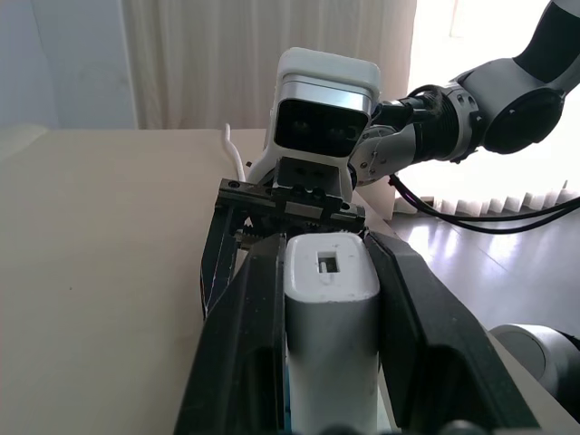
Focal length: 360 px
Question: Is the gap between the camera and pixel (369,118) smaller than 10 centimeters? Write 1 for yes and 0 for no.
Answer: 0

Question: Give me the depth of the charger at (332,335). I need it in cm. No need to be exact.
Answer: Somewhere near 8 centimeters.

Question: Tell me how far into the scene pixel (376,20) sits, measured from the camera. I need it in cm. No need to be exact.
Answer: Estimated at 120 centimeters.

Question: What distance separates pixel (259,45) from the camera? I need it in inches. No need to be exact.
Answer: The camera is 45 inches from pixel (259,45).

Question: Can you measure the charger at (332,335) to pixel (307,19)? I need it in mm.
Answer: I get 1258 millimeters.

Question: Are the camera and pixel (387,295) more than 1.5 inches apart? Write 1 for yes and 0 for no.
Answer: 1

